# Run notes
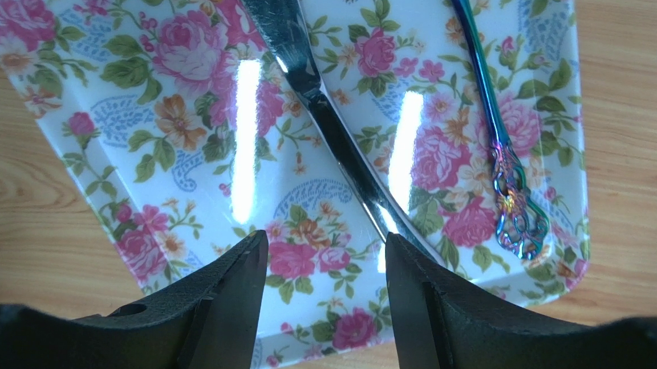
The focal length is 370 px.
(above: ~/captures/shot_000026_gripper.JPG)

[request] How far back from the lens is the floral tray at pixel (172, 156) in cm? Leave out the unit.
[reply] 17.2
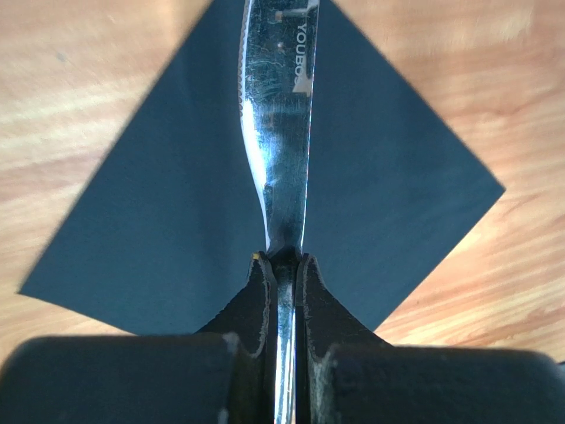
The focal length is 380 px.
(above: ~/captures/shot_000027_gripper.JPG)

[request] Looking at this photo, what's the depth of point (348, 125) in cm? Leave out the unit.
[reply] 19.5
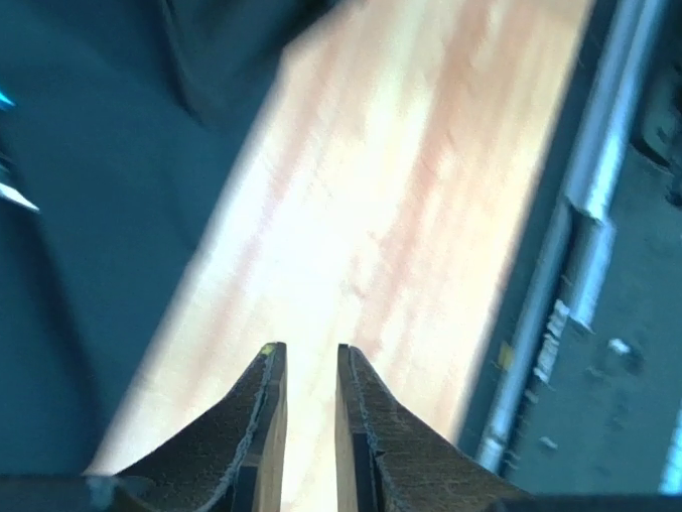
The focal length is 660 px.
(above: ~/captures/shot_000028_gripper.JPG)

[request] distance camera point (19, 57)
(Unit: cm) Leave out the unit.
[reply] 21.2
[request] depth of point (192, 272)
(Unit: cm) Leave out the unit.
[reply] 24.1
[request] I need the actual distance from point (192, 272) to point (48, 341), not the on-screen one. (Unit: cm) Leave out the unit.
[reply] 5.5
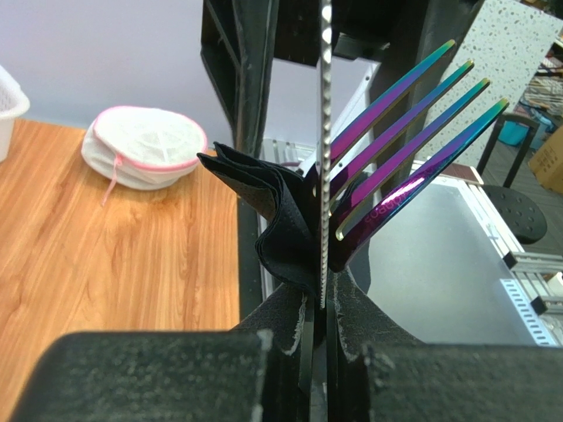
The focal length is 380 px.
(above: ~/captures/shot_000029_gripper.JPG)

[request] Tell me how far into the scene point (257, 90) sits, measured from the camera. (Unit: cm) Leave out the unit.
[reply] 13.0
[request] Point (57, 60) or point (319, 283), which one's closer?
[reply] point (319, 283)
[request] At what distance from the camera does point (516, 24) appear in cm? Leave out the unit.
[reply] 207.6
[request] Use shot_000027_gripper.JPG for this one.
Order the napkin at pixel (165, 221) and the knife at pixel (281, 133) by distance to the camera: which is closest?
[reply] knife
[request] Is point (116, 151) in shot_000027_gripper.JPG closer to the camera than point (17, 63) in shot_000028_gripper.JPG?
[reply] Yep.
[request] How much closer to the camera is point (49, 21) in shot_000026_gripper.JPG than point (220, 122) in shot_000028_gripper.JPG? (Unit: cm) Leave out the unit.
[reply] 9.3
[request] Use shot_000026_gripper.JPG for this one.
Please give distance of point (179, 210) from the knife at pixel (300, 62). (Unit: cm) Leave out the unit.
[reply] 9.3
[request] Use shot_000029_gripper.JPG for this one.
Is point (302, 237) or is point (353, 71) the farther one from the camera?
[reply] point (353, 71)
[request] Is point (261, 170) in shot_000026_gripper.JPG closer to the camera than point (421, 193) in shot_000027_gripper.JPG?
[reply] Yep.
